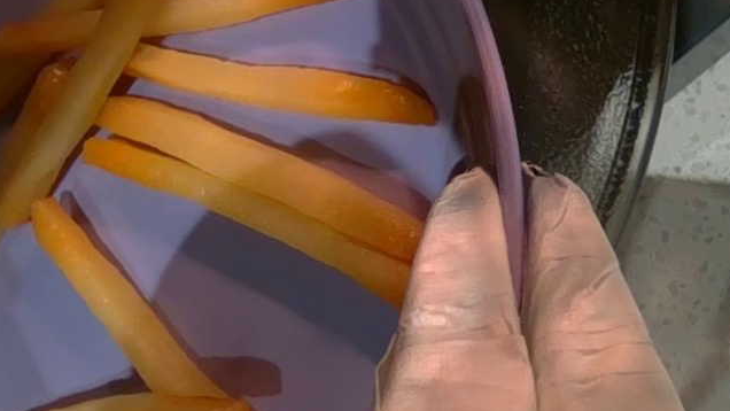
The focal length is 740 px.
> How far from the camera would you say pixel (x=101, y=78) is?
0.160 m.
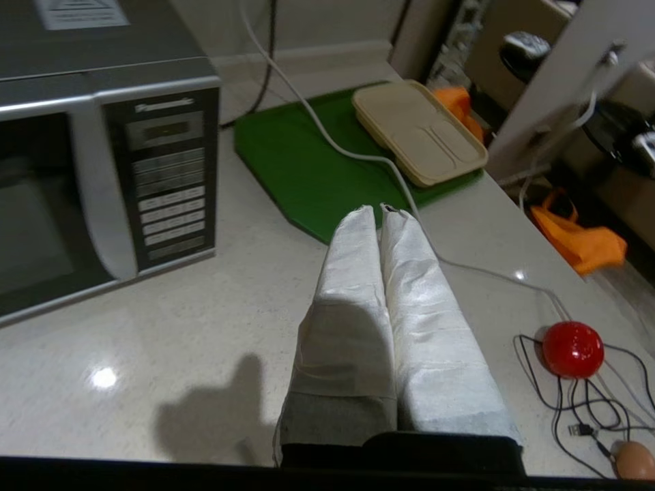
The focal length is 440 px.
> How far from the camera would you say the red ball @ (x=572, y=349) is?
0.560 m.
